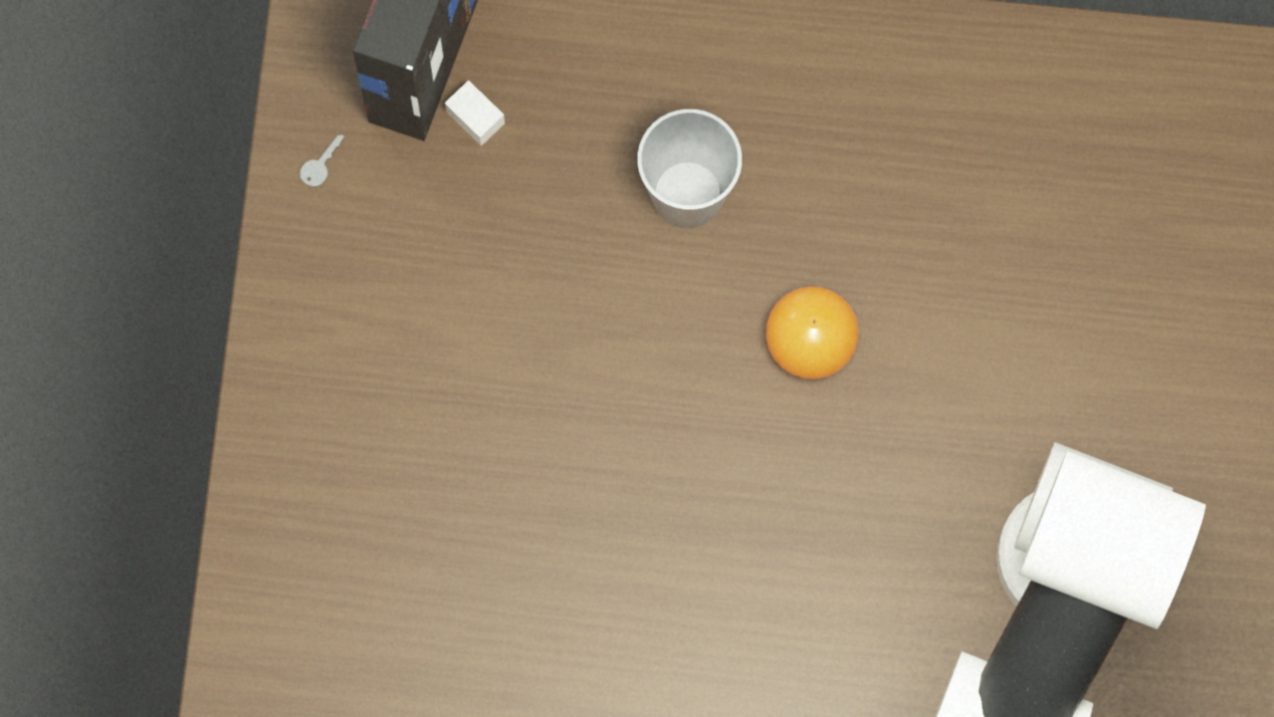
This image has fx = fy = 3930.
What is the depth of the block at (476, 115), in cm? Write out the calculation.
Real size ≈ 5.0 cm
Edge pixels: (455, 94), (494, 133)
Size in pixels = √((494 − 455)² + (133 − 94)²) = 55 px
Distance from the camera = focal length × real size ÷ size in pixels = 3930 × 5.0 ÷ 55 = 357.3 cm
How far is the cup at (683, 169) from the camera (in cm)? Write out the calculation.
Real size ≈ 9.8 cm
Edge pixels: (658, 212), (715, 116)
Size in pixels = √((715 − 658)² + (212 − 116)²) = 112 px
Distance from the camera = focal length × real size ÷ size in pixels = 3930 × 9.8 ÷ 112 = 343.9 cm
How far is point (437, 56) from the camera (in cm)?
347.5
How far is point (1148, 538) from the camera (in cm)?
276.5
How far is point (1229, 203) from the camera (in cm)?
355.9
